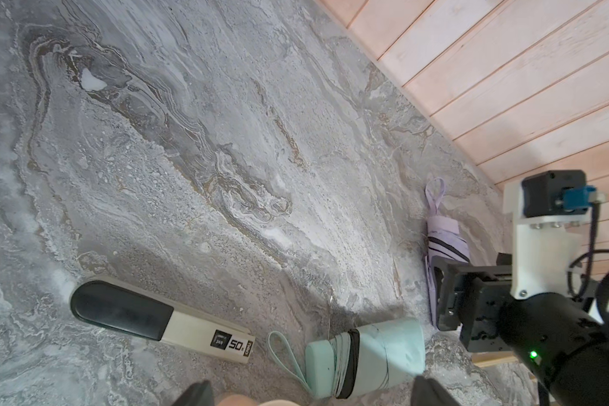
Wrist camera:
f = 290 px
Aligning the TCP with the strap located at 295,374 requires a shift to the left.
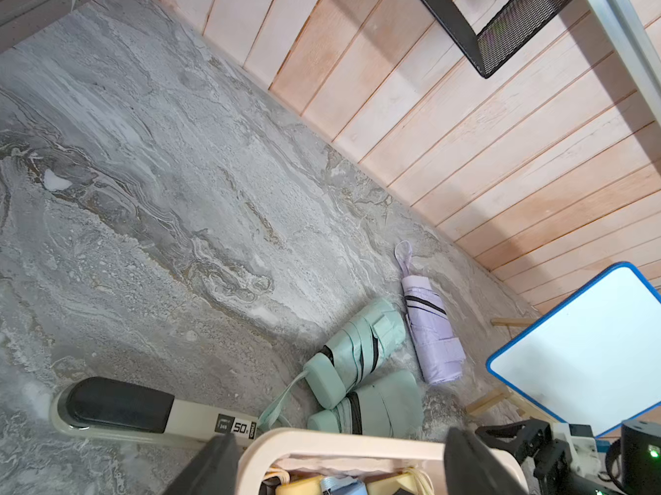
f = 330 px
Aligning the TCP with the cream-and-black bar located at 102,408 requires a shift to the left.
